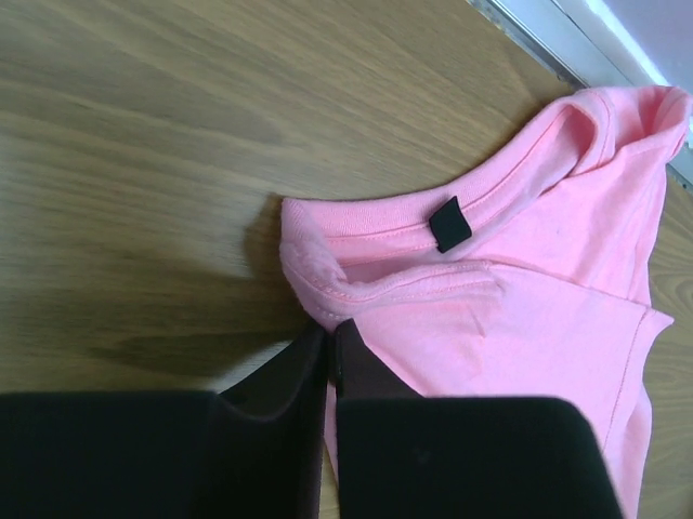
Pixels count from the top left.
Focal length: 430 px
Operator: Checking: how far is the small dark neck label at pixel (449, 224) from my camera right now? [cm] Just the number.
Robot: 16.4
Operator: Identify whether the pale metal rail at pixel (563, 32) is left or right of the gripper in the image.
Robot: right
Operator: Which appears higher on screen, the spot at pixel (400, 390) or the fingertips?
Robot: the fingertips
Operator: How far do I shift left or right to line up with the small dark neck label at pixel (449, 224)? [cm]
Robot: right: 4.5
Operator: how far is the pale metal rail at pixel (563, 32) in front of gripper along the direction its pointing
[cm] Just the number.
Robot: 11.4
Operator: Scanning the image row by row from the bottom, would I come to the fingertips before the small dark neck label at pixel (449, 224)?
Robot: yes
